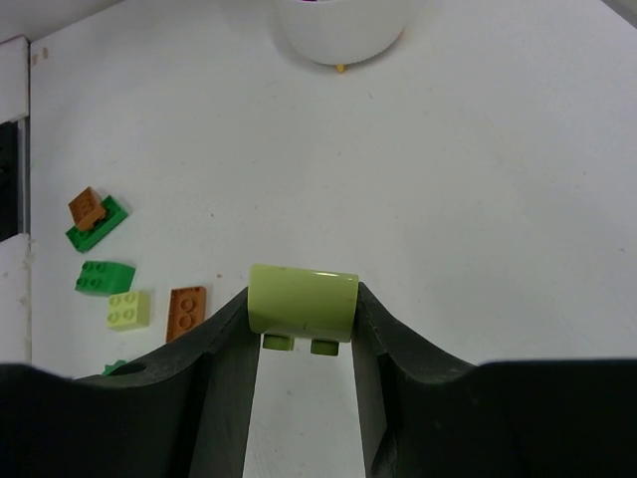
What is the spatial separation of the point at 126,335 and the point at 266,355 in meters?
0.143

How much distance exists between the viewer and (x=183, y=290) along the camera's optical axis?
1.213ft

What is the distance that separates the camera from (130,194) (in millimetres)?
447

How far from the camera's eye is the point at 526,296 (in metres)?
0.315

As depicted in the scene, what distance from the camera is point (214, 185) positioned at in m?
0.428

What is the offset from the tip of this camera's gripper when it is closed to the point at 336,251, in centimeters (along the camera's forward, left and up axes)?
(21.6, -2.0, 1.0)

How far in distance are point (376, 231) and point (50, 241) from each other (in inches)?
14.52

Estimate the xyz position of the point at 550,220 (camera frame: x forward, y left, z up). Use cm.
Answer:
(33.6, -19.9, 1.8)

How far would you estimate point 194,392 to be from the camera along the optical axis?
0.226 feet

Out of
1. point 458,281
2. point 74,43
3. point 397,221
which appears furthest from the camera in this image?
point 74,43

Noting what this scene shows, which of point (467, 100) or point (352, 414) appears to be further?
point (467, 100)

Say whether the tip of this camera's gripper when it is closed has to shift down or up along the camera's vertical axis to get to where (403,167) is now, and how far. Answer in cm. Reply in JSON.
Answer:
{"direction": "up", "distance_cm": 9.2}

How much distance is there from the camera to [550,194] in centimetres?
34.6

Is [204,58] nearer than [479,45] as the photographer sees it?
No

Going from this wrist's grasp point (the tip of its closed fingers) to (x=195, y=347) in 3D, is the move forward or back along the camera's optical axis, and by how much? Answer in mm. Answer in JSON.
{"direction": "back", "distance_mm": 62}

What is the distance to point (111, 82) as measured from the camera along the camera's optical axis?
54.2cm

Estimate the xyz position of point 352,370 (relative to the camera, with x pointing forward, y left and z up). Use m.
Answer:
(0.319, -0.026, -0.105)

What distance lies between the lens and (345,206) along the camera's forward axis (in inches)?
15.09

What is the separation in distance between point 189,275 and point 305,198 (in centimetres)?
13.7

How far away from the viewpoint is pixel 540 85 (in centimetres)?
39.6

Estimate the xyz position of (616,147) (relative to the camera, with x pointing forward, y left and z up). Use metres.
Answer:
(0.352, -0.268, 0.085)

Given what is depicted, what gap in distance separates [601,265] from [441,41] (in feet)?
0.972

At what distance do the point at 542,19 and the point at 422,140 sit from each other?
0.680 ft

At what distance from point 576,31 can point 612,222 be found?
230mm

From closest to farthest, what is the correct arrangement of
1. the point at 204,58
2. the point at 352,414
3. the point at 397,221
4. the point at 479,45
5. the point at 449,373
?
the point at 449,373 < the point at 352,414 < the point at 397,221 < the point at 479,45 < the point at 204,58

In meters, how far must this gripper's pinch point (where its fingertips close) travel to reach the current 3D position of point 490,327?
0.219

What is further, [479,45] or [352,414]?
[479,45]
